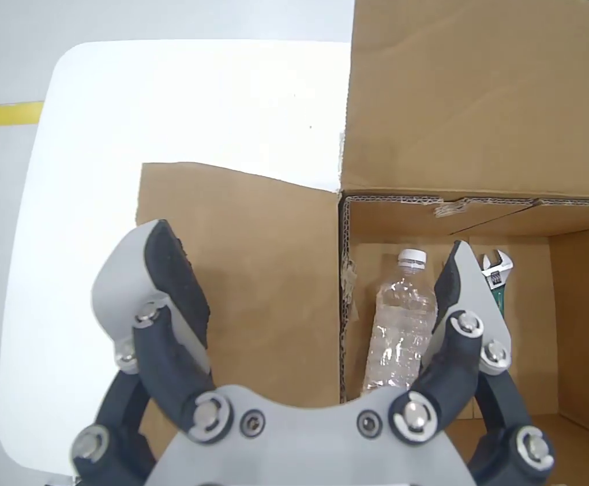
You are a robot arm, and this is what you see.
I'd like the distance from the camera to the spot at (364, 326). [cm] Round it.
33 cm.
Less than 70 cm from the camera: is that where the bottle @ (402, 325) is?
Yes.
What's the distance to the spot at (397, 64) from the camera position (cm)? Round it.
14 cm.
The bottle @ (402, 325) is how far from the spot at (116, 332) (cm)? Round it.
28 cm.
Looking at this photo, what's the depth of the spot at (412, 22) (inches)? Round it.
5 in.
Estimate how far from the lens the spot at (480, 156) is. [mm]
163 mm.
